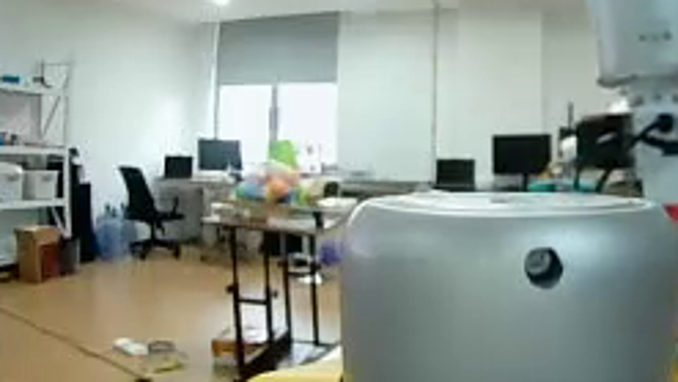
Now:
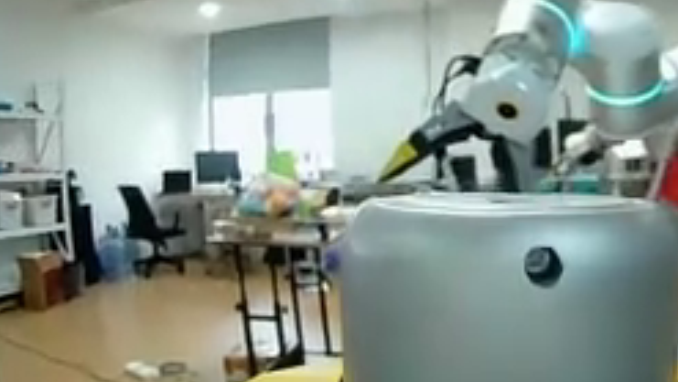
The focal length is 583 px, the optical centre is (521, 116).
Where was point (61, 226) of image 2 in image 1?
[60, 202]
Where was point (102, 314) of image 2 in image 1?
[96, 291]
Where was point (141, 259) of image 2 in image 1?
[138, 241]
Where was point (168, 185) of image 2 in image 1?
[170, 170]
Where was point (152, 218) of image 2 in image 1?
[151, 200]
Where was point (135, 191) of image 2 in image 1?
[136, 172]
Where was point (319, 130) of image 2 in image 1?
[324, 125]
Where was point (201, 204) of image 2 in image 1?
[201, 190]
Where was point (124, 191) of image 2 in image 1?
[125, 171]
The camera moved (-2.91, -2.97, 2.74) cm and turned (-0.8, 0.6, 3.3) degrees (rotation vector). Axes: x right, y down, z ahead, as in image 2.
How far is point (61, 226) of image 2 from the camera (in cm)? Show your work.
Same point in image 1: (60, 202)
Lens distortion: too large to triangulate
Depth by eye ≈ 352.2 cm
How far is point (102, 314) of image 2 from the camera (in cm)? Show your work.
Same point in image 1: (96, 291)
Lens distortion: too large to triangulate
Depth by eye ≈ 302.0 cm
